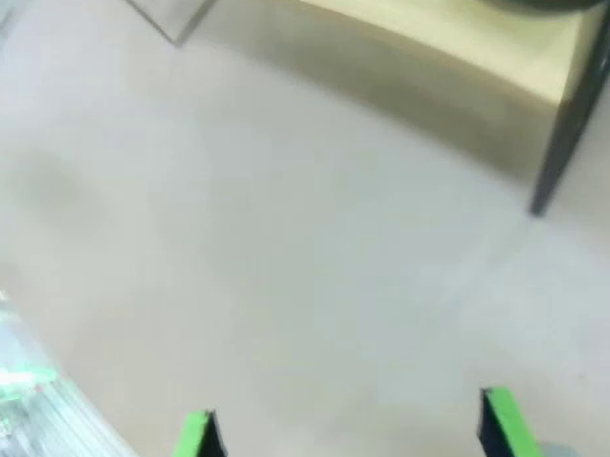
Depth of the spot at pixel [347, 61] from the viewer?
Options: 20 centimetres | 42 centimetres
42 centimetres
How far is the spot at pixel [601, 293] from me, looking through this camera?
Options: 19 centimetres | 30 centimetres | 73 centimetres | 47 centimetres
30 centimetres
Taking 50 centimetres as the threshold, is the spot at pixel [596, 141] beyond it from the camera?
Options: Yes | No
No
Tell me the distance from the viewpoint to the spot at pixel [275, 75].
Options: 92 centimetres | 44 centimetres | 193 centimetres | 403 centimetres
44 centimetres
At what distance from the camera does the spot at pixel [152, 379] appear?
Options: 98 centimetres | 43 centimetres | 149 centimetres | 65 centimetres
43 centimetres
The spot at pixel [122, 408] or the spot at pixel [487, 35], which one's closer?
Options: the spot at pixel [122, 408] | the spot at pixel [487, 35]
the spot at pixel [487, 35]
